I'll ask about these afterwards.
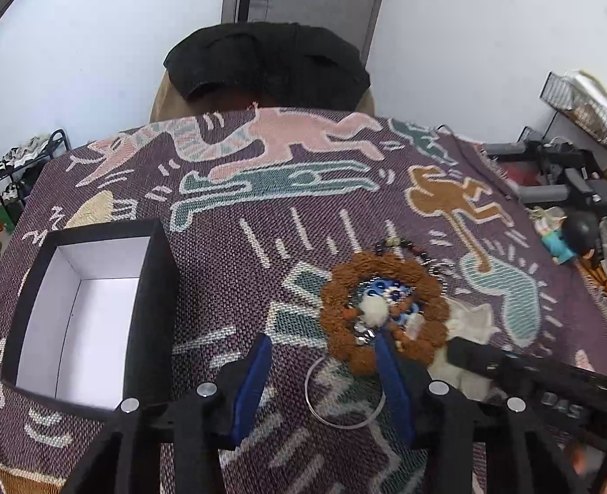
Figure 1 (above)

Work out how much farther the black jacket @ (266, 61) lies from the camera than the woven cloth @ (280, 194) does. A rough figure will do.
Something like 9 inches.

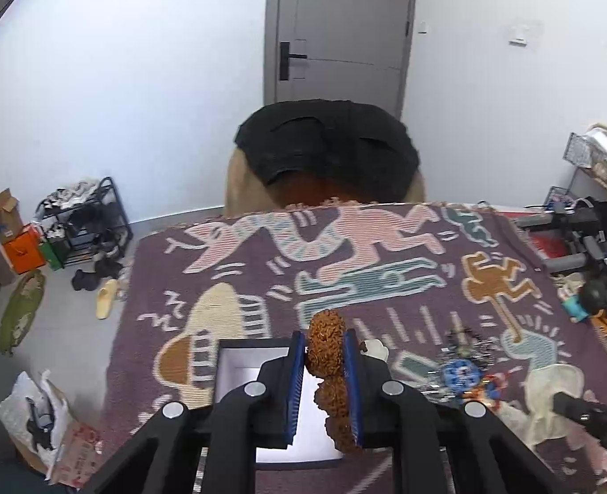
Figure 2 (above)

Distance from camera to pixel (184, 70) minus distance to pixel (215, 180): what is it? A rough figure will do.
My estimate is -20 inches.

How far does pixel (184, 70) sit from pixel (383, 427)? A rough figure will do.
Somewhere around 66 inches.

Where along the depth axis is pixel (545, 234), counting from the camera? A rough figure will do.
It's roughly 18 inches from the lens.

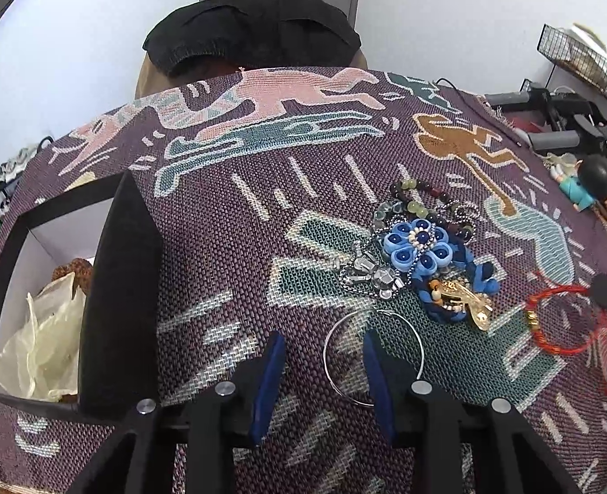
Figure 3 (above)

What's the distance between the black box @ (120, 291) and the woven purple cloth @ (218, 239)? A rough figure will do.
Close to 3 inches.

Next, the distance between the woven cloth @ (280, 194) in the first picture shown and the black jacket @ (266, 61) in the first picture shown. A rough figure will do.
I get 17 inches.

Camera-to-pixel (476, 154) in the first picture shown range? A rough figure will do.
I'd say 17 inches.

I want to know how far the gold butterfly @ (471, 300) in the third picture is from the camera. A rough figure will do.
It's 5 inches away.

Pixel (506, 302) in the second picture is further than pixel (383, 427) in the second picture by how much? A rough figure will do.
Depth difference is 11 inches.

